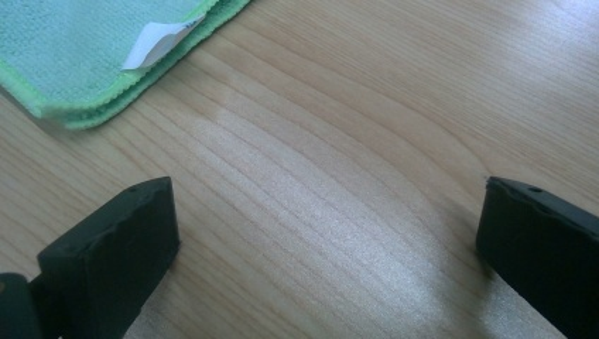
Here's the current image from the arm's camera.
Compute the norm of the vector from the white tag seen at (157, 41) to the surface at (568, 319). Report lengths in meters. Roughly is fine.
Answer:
Roughly 0.14 m.
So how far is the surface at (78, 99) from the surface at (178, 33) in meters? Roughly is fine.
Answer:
Roughly 0.05 m.
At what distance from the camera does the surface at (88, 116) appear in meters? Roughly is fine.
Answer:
Roughly 0.11 m.
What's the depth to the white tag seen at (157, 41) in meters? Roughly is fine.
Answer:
Roughly 0.11 m.
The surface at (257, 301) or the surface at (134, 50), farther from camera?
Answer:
The surface at (134, 50).
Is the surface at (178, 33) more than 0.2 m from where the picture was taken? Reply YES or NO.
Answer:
NO.
